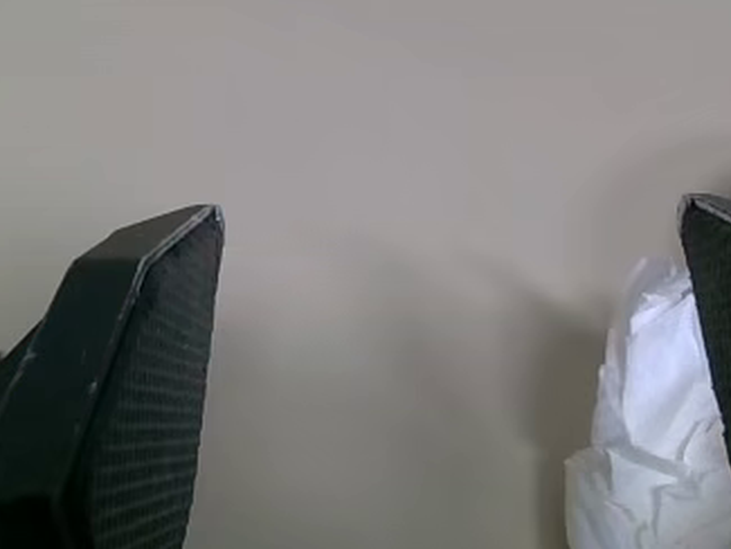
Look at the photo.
The spot at pixel [711, 318] sits 0.097 m from the camera.
In camera coordinates, the spot at pixel [698, 493] has a depth of 0.153 m.
From the viewpoint of this photo, the spot at pixel [644, 340] is 0.154 m away.
Along the camera's viewing axis, the spot at pixel [77, 363] is 0.067 m out.
Between the spot at pixel [585, 478] and the spot at pixel [64, 505], the one more in the foreground is the spot at pixel [64, 505].
The picture puts the spot at pixel [606, 273] at a depth of 0.209 m.
